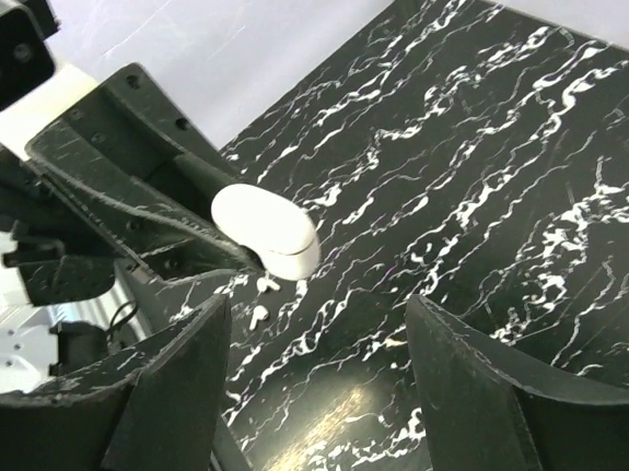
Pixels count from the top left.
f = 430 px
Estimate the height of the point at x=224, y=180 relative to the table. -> The point at x=224, y=180 is 33.4 cm above the table.
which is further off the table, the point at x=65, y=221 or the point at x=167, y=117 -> Of the point at x=65, y=221 and the point at x=167, y=117, the point at x=167, y=117 is higher.
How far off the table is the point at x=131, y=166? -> Measured up from the table, the point at x=131, y=166 is at 34.4 cm.
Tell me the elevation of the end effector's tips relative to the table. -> To bring its tips level with the table, the hand must descend 35.1 cm.
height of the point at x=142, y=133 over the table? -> The point at x=142, y=133 is 35.0 cm above the table.
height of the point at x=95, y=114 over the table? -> The point at x=95, y=114 is 36.9 cm above the table.
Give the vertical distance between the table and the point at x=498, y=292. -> Measured up from the table, the point at x=498, y=292 is at 0.0 cm.
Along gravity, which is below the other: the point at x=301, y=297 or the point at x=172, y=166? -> The one that's lower is the point at x=301, y=297.
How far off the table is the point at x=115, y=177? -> The point at x=115, y=177 is 36.0 cm above the table.
